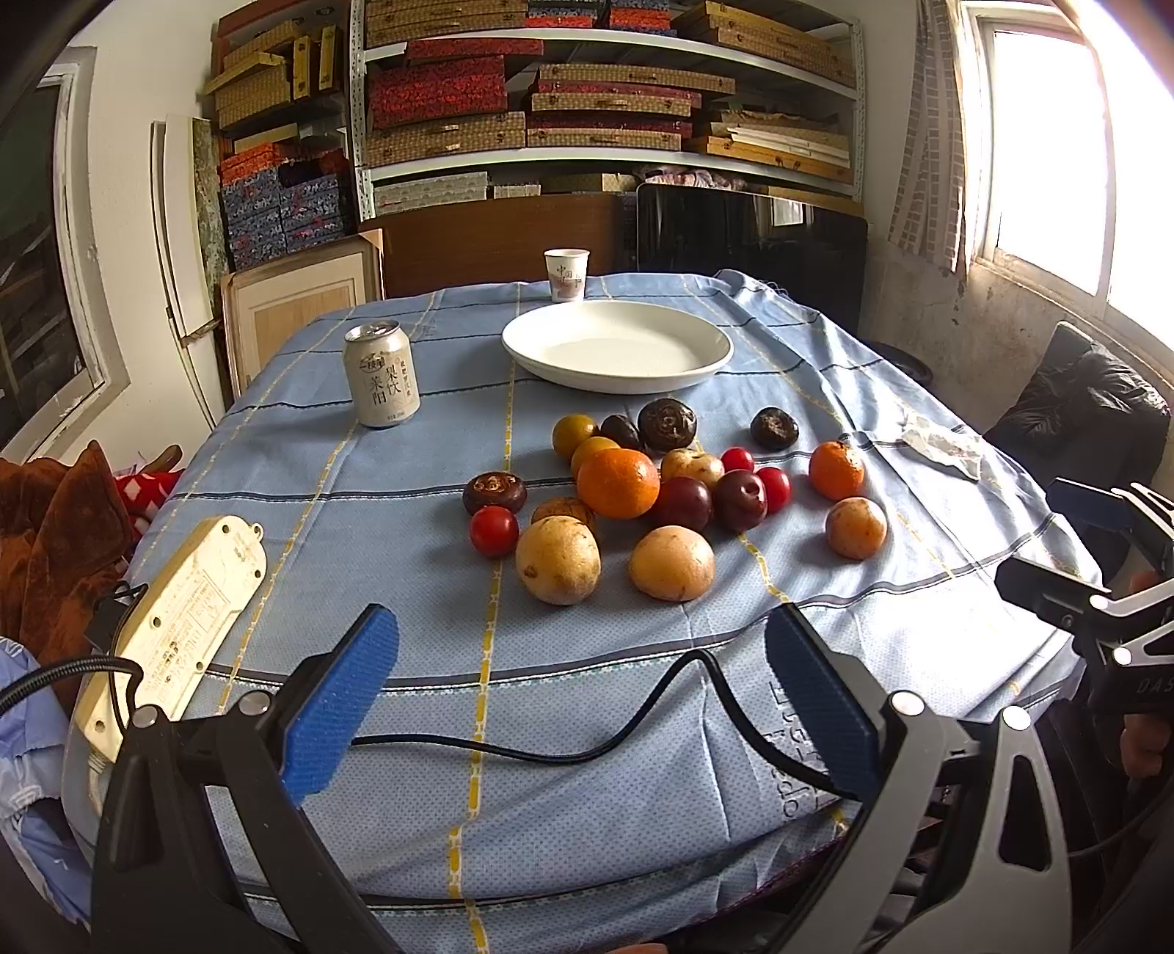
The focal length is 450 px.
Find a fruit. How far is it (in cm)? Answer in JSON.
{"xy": [556, 558], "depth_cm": 21.6}
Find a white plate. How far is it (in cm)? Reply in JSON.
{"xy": [609, 346], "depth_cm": 52.4}
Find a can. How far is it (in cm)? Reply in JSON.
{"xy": [376, 352], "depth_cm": 35.0}
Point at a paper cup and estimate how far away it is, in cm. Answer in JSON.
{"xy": [564, 263], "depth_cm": 64.9}
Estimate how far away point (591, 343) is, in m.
0.532
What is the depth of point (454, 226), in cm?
127.9
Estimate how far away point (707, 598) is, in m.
0.231
